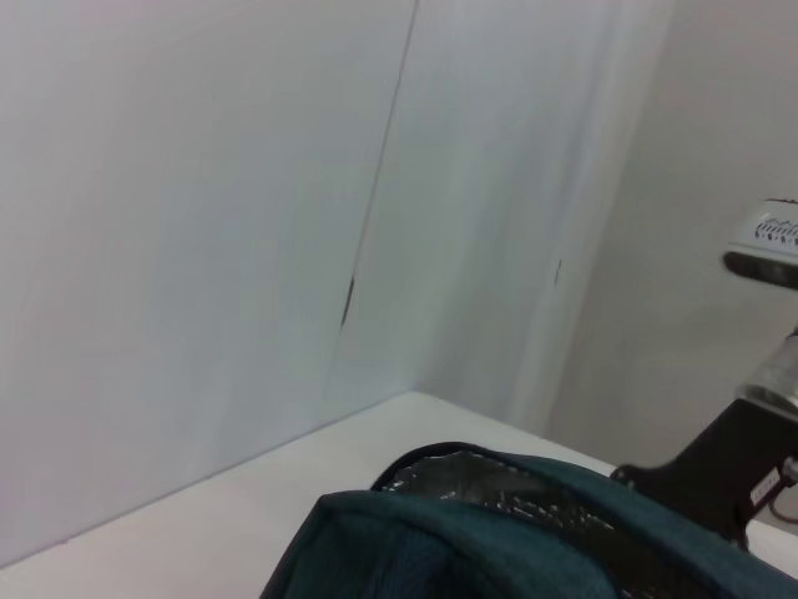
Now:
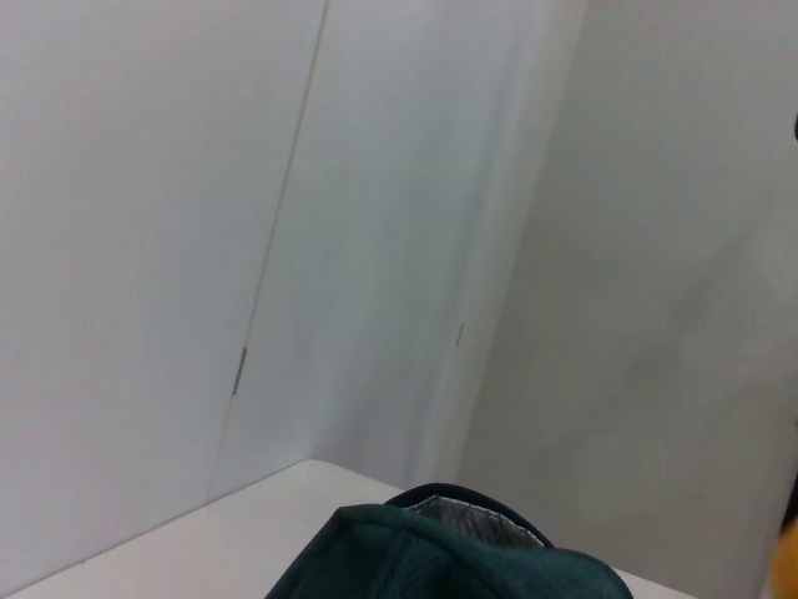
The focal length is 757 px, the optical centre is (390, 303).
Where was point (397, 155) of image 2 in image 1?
[502, 83]
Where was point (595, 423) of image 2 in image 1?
[697, 364]
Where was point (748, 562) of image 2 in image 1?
out of view
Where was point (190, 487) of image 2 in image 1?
[302, 412]
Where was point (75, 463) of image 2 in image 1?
[202, 384]
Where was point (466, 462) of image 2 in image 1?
[560, 400]
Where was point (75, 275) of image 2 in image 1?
[202, 204]
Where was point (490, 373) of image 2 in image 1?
[587, 312]
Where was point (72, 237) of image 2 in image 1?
[199, 167]
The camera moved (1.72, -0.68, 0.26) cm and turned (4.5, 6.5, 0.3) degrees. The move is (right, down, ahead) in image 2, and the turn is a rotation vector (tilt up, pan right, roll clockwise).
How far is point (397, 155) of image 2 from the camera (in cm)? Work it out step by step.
Same point in image 1: (502, 83)
Lens distortion: small
Without the rotation = (502, 83) rotated by (-4.5, -6.5, -0.3) degrees = (413, 148)
Disparity in x = 413 − 397 = 16 px
Pixels from centre = 413 − 390 = 23 px
Depth = (focal length × move right − pixels from centre × move ahead) ÷ disparity = (757 × 1.72 − 23 × 0.26) ÷ 16 = (1302.04 − 5.98) ÷ 16 = 1296.06 ÷ 16 = 81.0 cm
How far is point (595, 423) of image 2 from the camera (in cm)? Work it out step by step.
Same point in image 1: (697, 364)
Lens distortion: small
Without the rotation = (697, 364) rotated by (-4.5, -6.5, -0.3) degrees = (604, 420)
Disparity in x = 604 − 595 = 9 px, too small to triangulate
Depth by eye ≈ 158.8 cm
